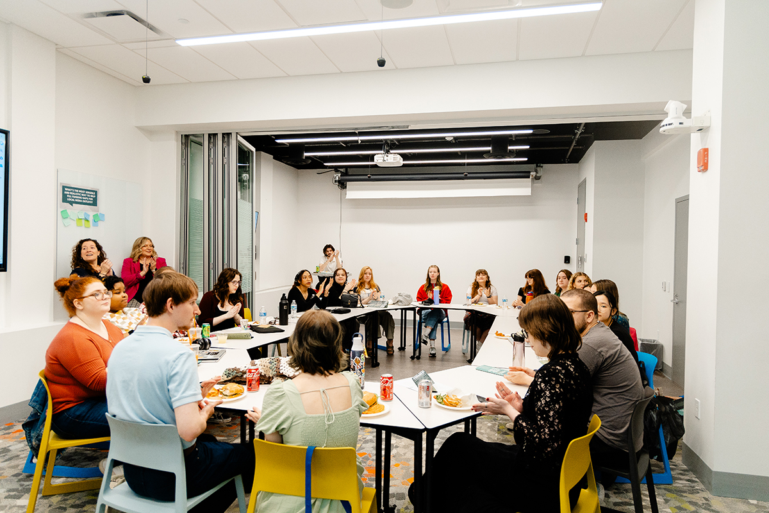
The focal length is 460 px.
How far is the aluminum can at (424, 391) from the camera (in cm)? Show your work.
Edges: (425, 379), (423, 407)
Physical span ~ 14.7 cm
Apparent span = sqrt((425 - 423)**2 + (407 - 379)**2) = 28 px
Depth = focal length * physical span / apparent span = 460 * 14.7 / 28 = 241.5 cm
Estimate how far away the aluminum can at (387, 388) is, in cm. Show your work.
Edges: (386, 373), (386, 400)
Physical span ~ 14.6 cm
Apparent span = 400 - 373 = 27 px
Depth = focal length * physical span / apparent span = 460 * 14.6 / 27 = 248.7 cm
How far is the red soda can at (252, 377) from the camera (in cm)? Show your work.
Edges: (252, 366), (252, 391)
Physical span ~ 14.3 cm
Apparent span = 391 - 366 = 25 px
Depth = focal length * physical span / apparent span = 460 * 14.3 / 25 = 263.1 cm
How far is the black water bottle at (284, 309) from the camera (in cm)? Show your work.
Edges: (283, 293), (283, 325)
Physical span ~ 33.5 cm
Apparent span = 325 - 293 = 32 px
Depth = focal length * physical span / apparent span = 460 * 33.5 / 32 = 481.6 cm
